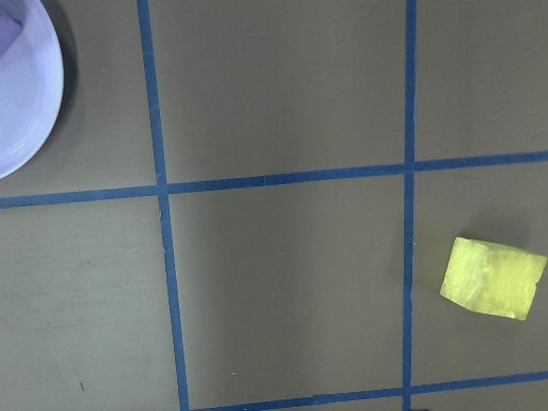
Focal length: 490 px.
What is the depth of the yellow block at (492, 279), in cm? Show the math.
Actual size ≈ 6.4 cm
Edge pixels: (483, 312), (502, 245)
Apparent size = √((502 - 483)² + (312 - 245)²) = 70 px
Depth = focal length × actual size / apparent size = 490 × 6.4 / 70 = 44.8 cm
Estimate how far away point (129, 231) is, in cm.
47.3
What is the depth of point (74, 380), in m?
0.502
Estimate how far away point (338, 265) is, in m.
0.492
